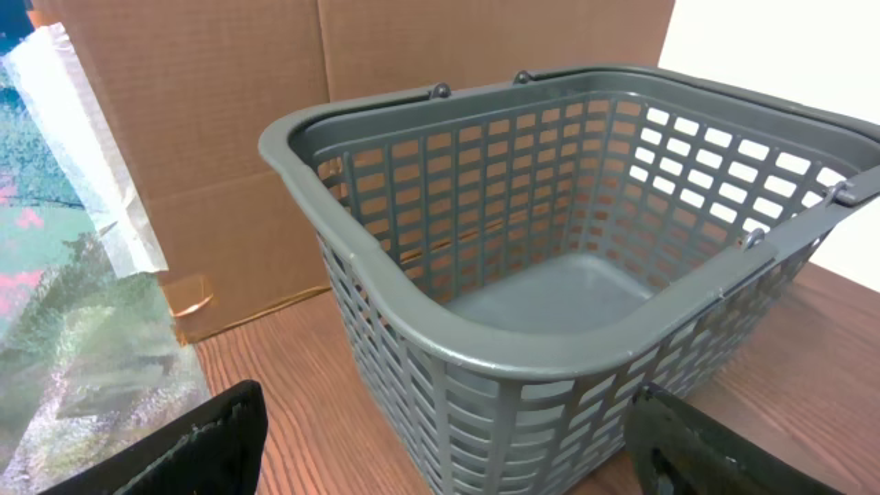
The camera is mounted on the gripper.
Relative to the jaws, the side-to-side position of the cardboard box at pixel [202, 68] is 21.0 centimetres to the left.
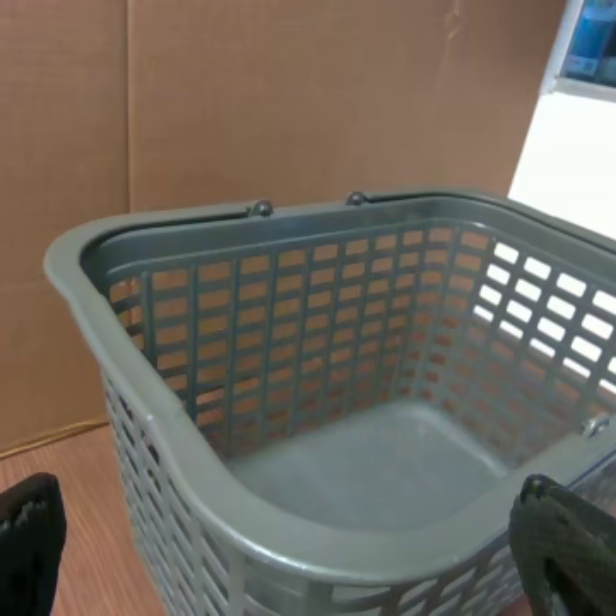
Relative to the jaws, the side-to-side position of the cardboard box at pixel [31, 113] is 18.9 centimetres to the left.
